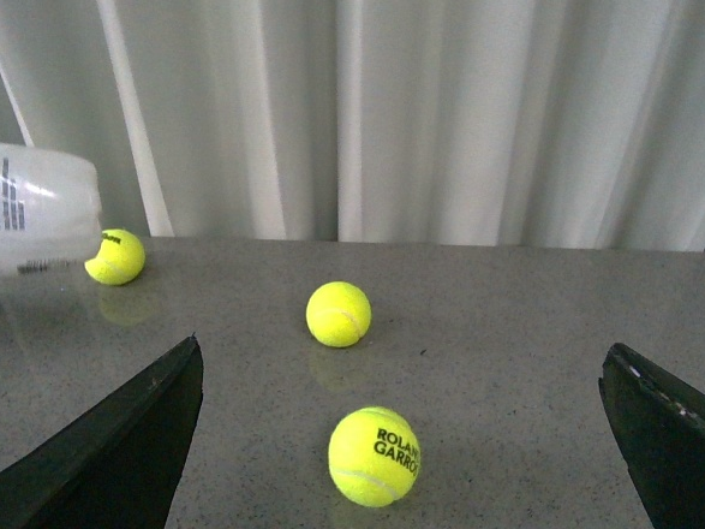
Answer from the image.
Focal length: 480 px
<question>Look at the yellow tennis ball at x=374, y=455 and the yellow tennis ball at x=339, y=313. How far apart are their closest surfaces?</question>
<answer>12.7 cm</answer>
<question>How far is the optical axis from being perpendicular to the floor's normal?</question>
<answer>32°</answer>
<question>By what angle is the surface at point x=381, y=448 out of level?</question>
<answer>40°</answer>
